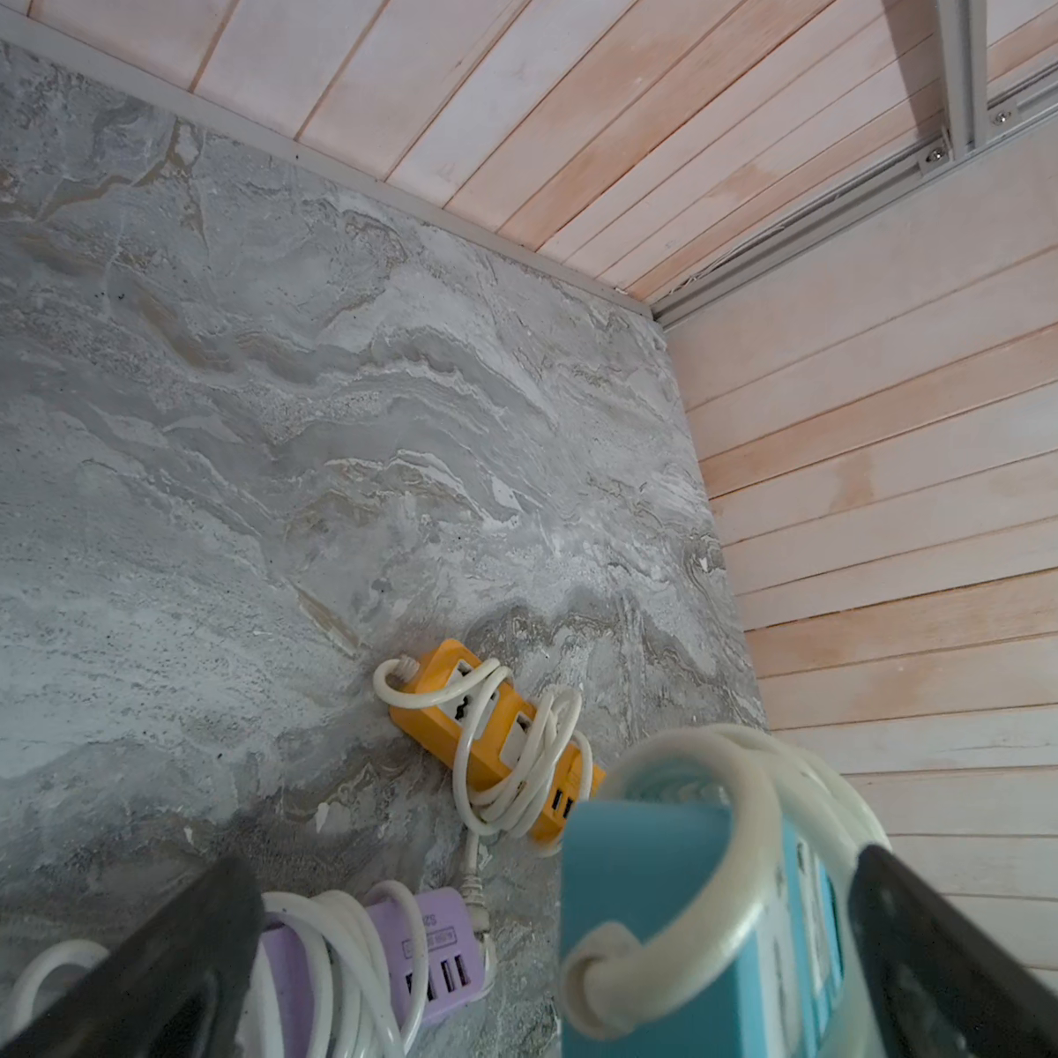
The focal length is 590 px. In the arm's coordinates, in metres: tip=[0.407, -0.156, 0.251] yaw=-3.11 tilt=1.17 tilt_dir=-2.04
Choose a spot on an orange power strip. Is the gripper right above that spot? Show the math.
Orange power strip: at (458, 695)
Spot straight below the gripper: (108, 868)
Gap right in the image ≈ 0.139 m
Gap up in the image ≈ 0.083 m
Image right, in the arm's axes = (cos(yaw), sin(yaw)) = (cos(-3.11), sin(-3.11)) = (-1.000, -0.032)
Image up, in the arm's axes = (-sin(yaw), cos(yaw)) = (0.032, -1.000)
Move = gap right × image right + gap up × image up = 0.139 × (-1.000, -0.032) + 0.083 × (0.032, -1.000) = (-0.136, -0.087) m
Target = tip + move = (0.407, -0.156) + (-0.136, -0.087) = (0.271, -0.243) m
Length of the move = √((-0.136)² + (-0.087)²) = 0.161 m
Lined up (within 0.02 m)? 0.161 ≥ 0.02, so no
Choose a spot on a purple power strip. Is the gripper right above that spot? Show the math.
Purple power strip: at (441, 943)
Spot straight below the gripper: (108, 868)
Gap right in the image ≈ 0.138 m
Gap up in the image ≈ -0.031 m
Image right, in the arm's axes = (cos(yaw), sin(yaw)) = (cos(-3.11), sin(-3.11)) = (-1.000, -0.032)
Image up, in the arm's axes = (-sin(yaw), cos(yaw)) = (0.032, -1.000)
Move = gap right × image right + gap up × image up = 0.138 × (-1.000, -0.032) + (-0.031) × (0.032, -1.000) = (-0.139, 0.027) m
Target = tip + move = (0.407, -0.156) + (-0.139, 0.027) = (0.268, -0.129) m
Length of the move = √((-0.139)² + 0.027²) = 0.142 m
Lined up (within 0.02 m)? 0.142 ≥ 0.02, so no
